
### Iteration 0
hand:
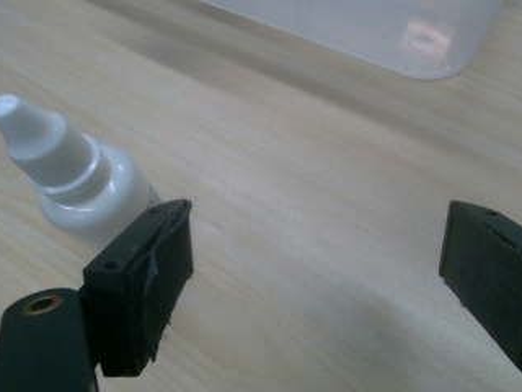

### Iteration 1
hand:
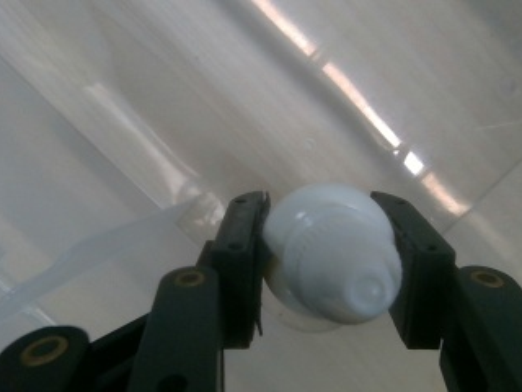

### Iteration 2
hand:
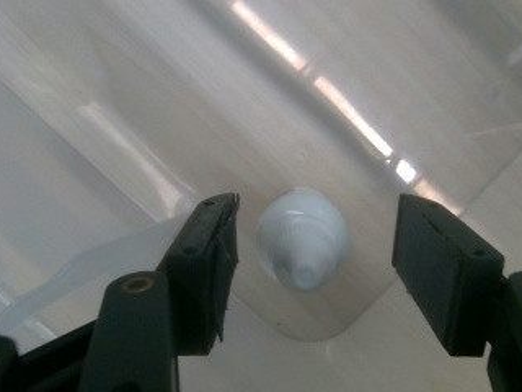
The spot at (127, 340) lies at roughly five centimetres from the camera.
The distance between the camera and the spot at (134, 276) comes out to seven centimetres.
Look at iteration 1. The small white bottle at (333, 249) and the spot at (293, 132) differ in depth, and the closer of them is the small white bottle at (333, 249).
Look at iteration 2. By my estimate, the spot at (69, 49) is seventeen centimetres from the camera.
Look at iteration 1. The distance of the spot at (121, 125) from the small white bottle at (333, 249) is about thirteen centimetres.
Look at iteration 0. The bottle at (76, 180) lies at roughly ten centimetres from the camera.
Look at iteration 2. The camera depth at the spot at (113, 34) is sixteen centimetres.
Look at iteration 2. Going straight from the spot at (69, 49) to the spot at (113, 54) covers two centimetres.
